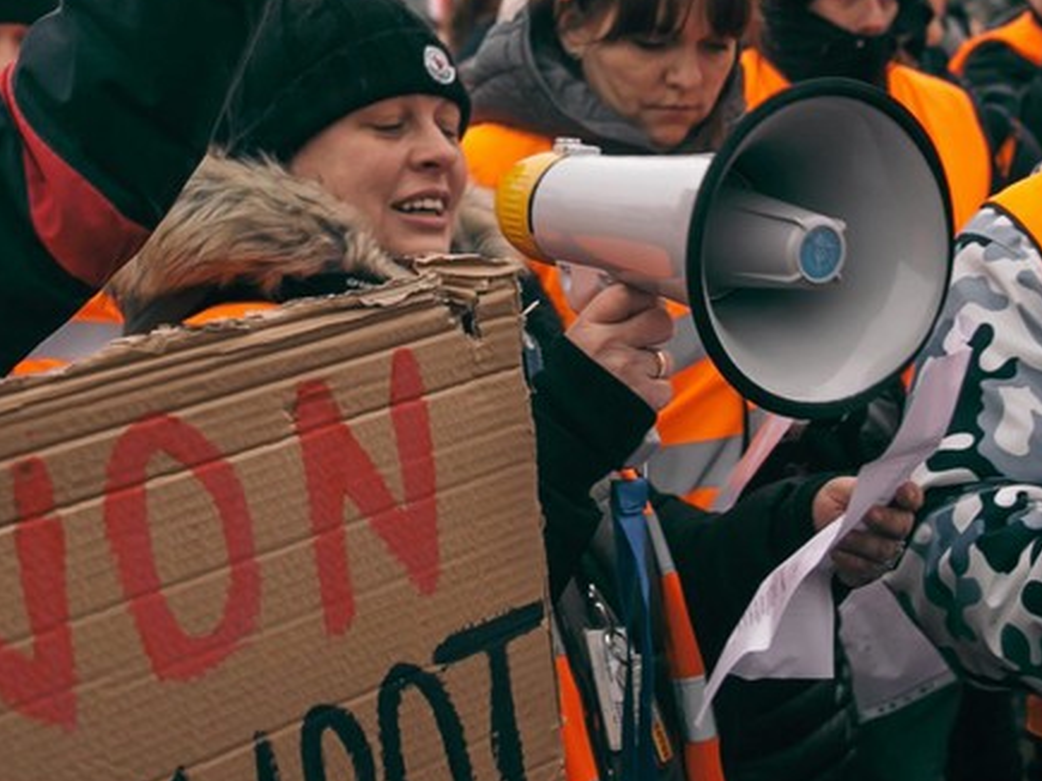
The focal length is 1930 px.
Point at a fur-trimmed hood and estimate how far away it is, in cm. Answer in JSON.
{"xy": [264, 245], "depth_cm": 154.8}
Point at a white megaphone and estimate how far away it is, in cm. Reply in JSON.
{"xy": [765, 235], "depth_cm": 140.6}
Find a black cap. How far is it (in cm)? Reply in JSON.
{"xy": [329, 61], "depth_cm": 194.7}
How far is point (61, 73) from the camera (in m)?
1.366
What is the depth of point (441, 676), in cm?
126.8
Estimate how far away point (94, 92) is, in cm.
135.4
